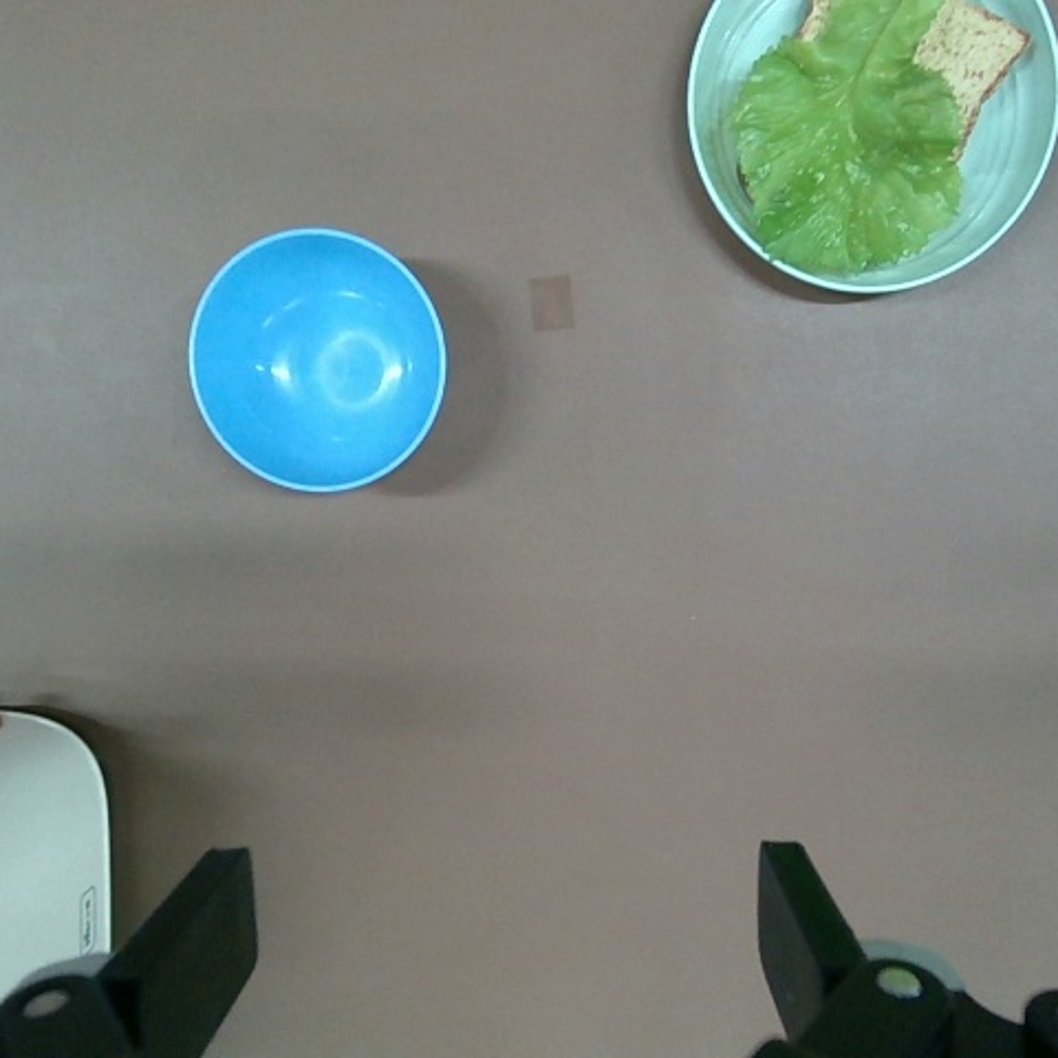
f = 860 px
Q: How far from the blue bowl seen at (316,331) is the green bowl seen at (1006,159) (centimetres)? Roughly is fine.
A: About 39 centimeters
Q: Measure the width of the blue bowl seen at (316,331) from the image. (in centimetres) Roughly is fine.
A: About 13 centimeters
Q: Estimate the camera's range to the green bowl seen at (1006,159). (in centimetres) Roughly is fine.
A: About 47 centimeters
Q: Find the distance between the blue bowl seen at (316,331) and the camera. (in centimetres) Roughly is fine.
A: About 48 centimeters
